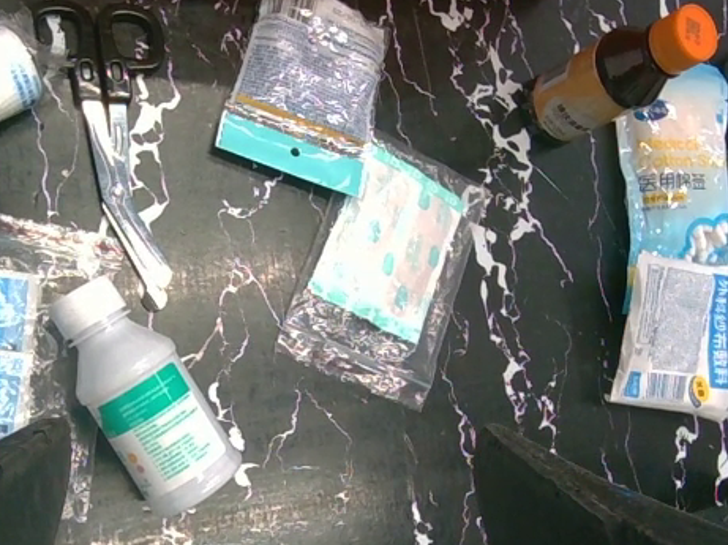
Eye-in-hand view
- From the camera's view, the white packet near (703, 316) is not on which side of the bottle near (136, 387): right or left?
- Left
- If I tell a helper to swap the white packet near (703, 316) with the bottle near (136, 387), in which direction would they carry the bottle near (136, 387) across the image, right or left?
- Right
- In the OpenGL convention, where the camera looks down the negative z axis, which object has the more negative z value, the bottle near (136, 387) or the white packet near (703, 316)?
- The white packet
